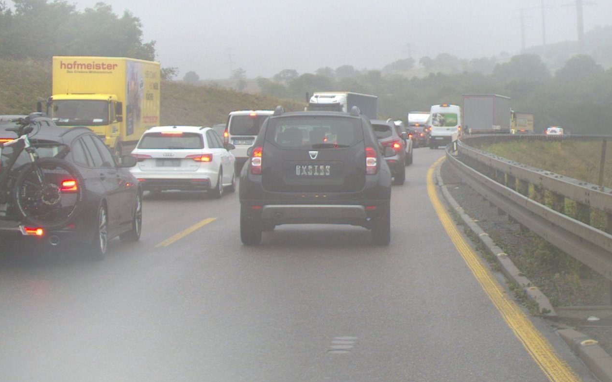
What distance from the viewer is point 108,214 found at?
16767mm

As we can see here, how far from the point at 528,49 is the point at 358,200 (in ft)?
12.1

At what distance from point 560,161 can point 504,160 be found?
539mm

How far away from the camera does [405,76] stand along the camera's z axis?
1598 cm

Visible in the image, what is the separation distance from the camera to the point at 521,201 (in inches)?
627

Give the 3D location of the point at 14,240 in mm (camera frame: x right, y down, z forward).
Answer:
(-2796, 476, 16059)

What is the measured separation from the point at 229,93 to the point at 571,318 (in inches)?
201

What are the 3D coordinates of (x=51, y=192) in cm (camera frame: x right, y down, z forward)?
(-245, 1, 1609)

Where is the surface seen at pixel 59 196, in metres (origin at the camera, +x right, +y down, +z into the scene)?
(-2.37, 0.05, 16.14)

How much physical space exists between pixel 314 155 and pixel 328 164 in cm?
20

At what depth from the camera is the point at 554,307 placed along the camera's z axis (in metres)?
15.9

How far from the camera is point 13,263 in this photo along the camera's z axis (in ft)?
52.7

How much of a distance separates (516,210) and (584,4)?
6.79ft

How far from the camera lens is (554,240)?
1594 cm

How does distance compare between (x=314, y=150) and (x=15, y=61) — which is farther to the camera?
(x=314, y=150)

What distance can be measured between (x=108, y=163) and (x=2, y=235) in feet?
4.02

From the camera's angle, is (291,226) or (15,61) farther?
(291,226)

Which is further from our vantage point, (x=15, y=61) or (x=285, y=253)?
(x=285, y=253)

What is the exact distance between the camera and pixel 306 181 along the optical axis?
1888cm

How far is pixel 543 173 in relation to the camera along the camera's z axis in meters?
15.9

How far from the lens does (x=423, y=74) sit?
1895cm
